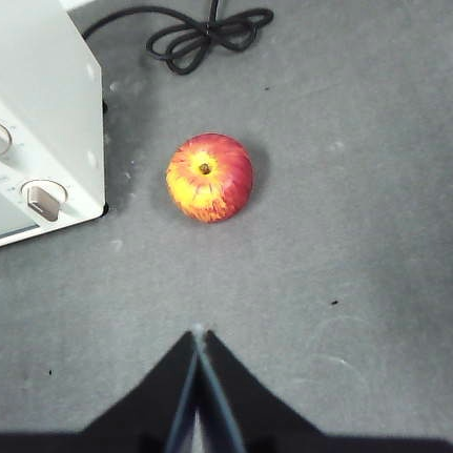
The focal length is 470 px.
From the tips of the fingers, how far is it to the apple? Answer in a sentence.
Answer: It's 27.5 cm.
